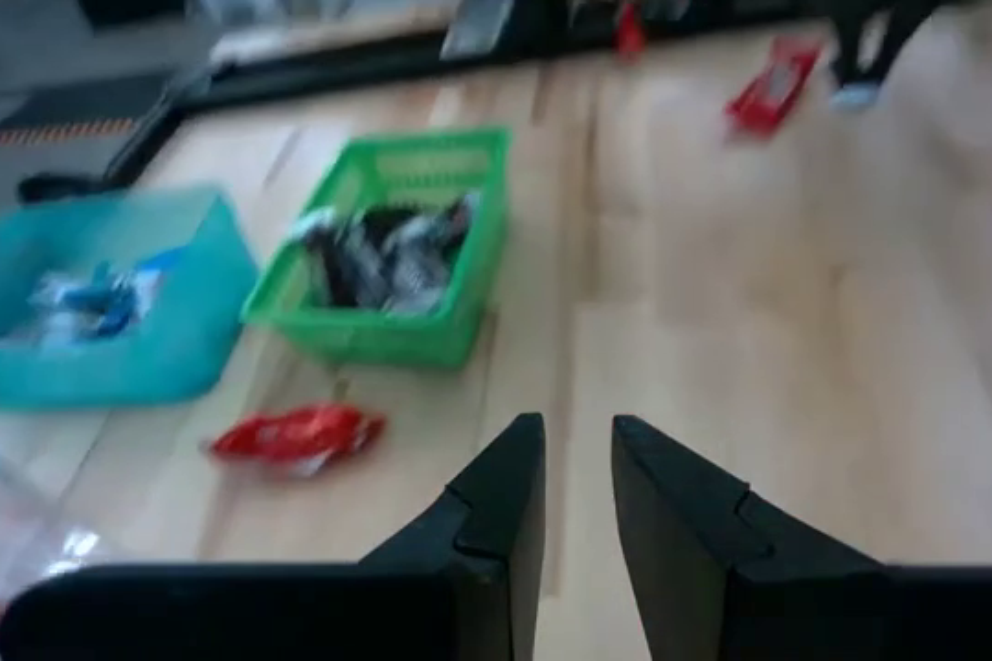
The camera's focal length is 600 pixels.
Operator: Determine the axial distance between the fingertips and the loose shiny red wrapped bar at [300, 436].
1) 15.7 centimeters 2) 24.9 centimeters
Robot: 1)
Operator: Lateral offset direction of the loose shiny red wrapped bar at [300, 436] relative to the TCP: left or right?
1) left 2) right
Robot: 1)
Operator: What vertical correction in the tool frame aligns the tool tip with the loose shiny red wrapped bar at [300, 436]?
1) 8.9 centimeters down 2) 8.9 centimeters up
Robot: 1)
